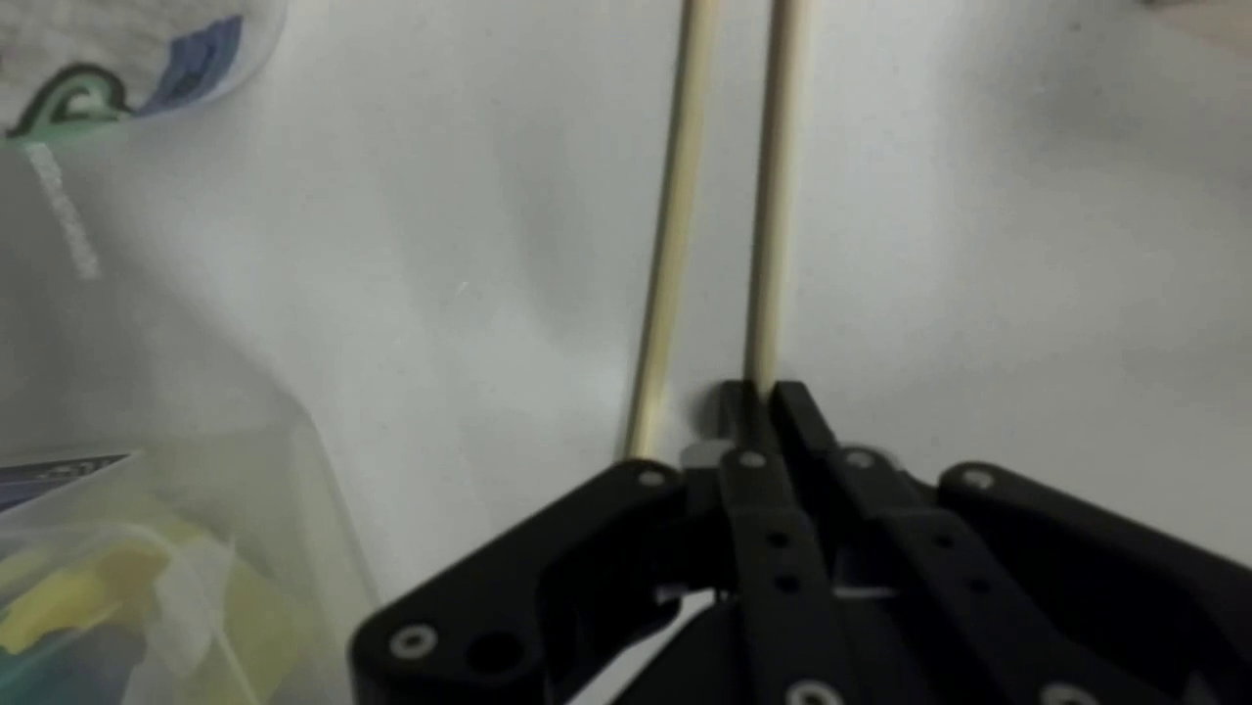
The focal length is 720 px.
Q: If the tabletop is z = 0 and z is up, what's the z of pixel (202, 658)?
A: Its height is 3.2 cm.
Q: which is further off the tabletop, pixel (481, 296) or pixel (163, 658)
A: Pixel (163, 658) is higher.
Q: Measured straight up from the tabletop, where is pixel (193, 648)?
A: It's 3.2 cm up.
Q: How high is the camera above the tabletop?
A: The camera is at 15.7 cm.
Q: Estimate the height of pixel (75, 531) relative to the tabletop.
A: Its height is 3.3 cm.
